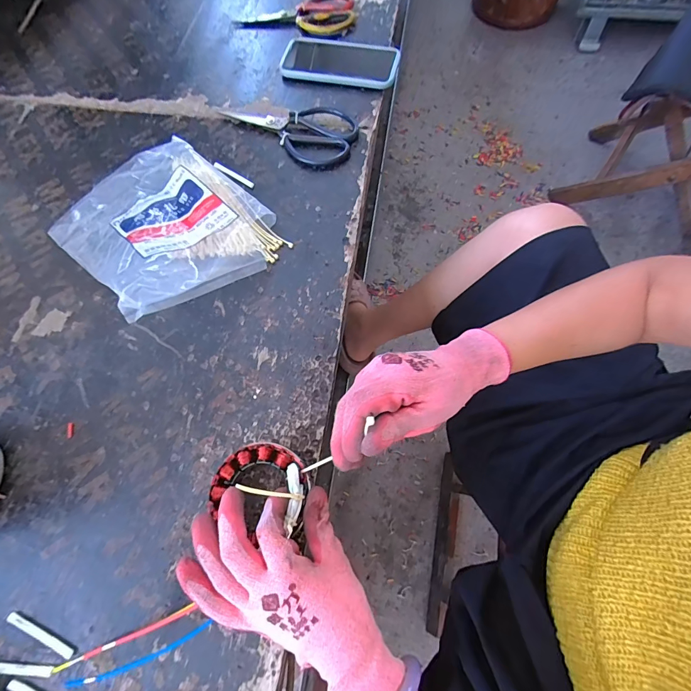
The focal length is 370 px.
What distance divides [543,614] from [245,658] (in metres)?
0.274

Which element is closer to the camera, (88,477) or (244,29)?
(88,477)

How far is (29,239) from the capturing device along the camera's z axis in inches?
18.18

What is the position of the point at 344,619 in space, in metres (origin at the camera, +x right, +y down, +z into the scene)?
(-0.001, 0.189, 0.256)

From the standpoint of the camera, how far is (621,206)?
42.83 inches

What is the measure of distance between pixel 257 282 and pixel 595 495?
1.338 ft

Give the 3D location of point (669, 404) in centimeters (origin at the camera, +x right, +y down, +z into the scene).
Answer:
(35.0, 6.3, 39.9)

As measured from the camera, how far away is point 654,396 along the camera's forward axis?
400 millimetres

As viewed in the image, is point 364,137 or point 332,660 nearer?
point 332,660

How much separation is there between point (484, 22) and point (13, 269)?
157.3 centimetres

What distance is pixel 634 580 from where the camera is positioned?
274 mm

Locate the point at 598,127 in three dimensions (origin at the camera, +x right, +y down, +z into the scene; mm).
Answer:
(768, -661, 1126)

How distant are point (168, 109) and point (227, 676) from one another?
66.5 cm

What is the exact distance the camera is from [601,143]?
113.8 cm

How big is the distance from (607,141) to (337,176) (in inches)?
43.75

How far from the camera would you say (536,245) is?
0.448 metres

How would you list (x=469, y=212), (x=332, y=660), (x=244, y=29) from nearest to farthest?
(x=332, y=660), (x=244, y=29), (x=469, y=212)

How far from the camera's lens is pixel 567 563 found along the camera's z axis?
33.8cm

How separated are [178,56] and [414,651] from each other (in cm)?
115.2

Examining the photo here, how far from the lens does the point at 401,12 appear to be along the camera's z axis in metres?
1.186

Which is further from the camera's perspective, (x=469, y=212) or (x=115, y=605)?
(x=469, y=212)

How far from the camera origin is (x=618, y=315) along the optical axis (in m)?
0.321

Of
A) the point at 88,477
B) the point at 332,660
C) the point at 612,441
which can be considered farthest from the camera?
the point at 612,441
